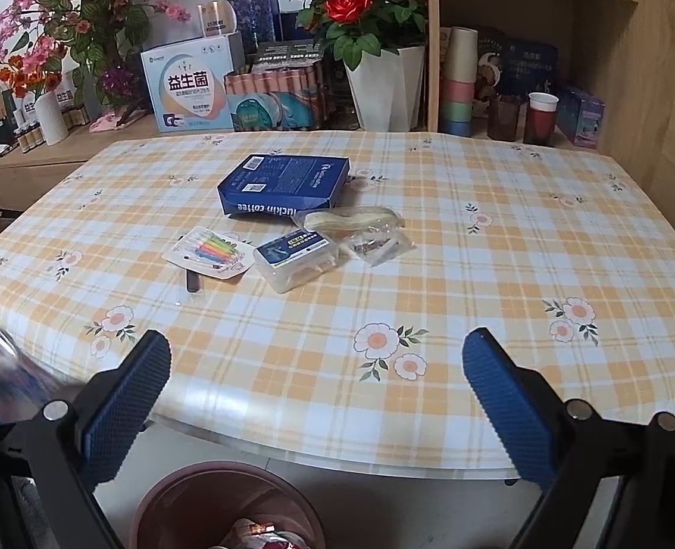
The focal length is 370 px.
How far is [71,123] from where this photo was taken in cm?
109.1

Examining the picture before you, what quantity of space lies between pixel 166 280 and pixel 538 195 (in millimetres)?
520

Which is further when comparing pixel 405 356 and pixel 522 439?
pixel 405 356

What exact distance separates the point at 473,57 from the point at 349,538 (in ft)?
3.10

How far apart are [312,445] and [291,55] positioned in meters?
0.81

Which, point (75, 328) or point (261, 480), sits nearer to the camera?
point (75, 328)

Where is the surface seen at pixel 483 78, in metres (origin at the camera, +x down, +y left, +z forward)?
(-0.448, -0.351, 0.724)

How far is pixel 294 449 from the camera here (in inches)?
10.21

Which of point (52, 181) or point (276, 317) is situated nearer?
point (276, 317)

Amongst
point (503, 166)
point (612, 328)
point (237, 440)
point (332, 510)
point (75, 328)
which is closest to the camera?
point (237, 440)

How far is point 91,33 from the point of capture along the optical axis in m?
0.76

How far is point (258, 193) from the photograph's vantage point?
1.444 ft

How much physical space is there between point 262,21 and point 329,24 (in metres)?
0.29

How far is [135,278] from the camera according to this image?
1.277 feet

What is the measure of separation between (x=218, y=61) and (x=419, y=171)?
0.55 meters

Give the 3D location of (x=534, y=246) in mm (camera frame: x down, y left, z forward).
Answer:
(-28, -239, 398)

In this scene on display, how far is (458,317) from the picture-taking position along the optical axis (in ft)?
1.09

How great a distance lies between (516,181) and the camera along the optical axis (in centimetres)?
51.1

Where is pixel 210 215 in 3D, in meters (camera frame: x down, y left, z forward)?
(-0.079, 0.175, 0.479)

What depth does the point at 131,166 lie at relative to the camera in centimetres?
63.9

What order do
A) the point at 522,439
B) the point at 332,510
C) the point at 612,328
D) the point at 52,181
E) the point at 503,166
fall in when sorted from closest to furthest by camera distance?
the point at 522,439
the point at 612,328
the point at 503,166
the point at 332,510
the point at 52,181

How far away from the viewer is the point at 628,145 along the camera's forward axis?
543 millimetres

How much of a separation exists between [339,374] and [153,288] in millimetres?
232
